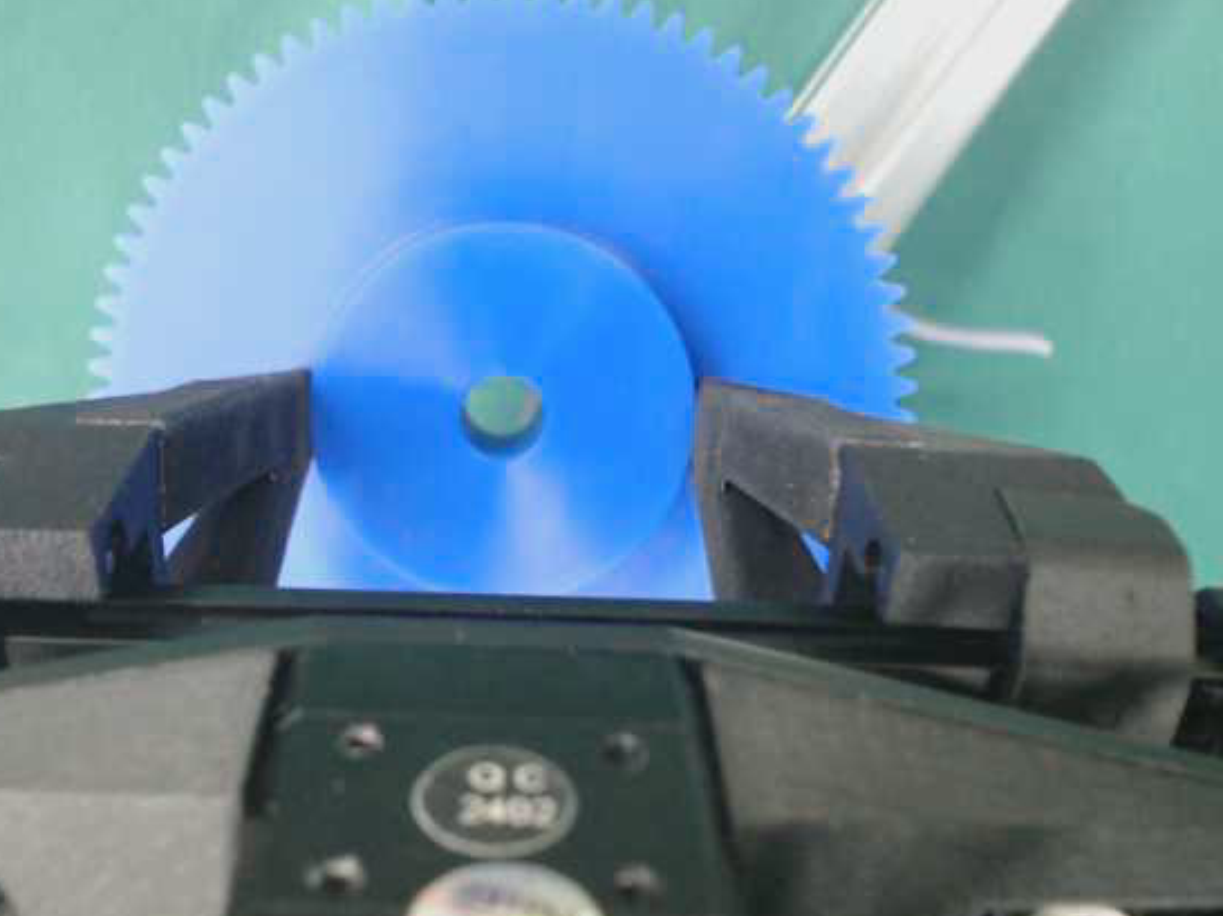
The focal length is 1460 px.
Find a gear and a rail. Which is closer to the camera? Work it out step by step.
Gear: pixel (507, 240), depth ≈ 17.4 cm
Rail: pixel (944, 48), depth ≈ 30.2 cm
Compare the depths: 17.4 < 30.2
Answer: gear
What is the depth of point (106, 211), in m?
0.29
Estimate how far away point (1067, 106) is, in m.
0.31
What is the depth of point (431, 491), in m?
0.18
